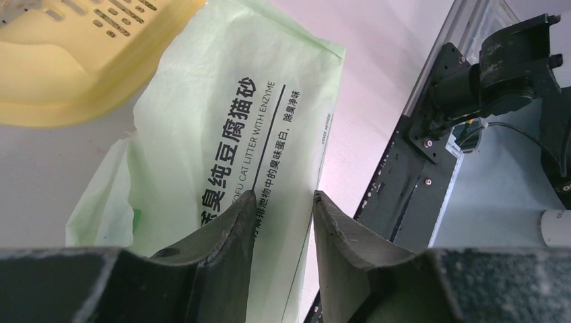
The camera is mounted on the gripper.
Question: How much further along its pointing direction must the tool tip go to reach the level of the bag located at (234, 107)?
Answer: Projected onto the approach axis, the distance from the fingertips to the bag located at (234, 107) comes to 4.2 centimetres.

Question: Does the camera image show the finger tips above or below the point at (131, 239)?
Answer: The finger tips appear above the point at (131, 239) in the camera image.

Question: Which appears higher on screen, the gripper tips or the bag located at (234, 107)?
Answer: In the frame, the bag located at (234, 107) appears higher than the gripper tips.

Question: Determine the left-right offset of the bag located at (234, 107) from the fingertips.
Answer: The left-right offset of the bag located at (234, 107) with respect to the end effector is 2.7 centimetres left.

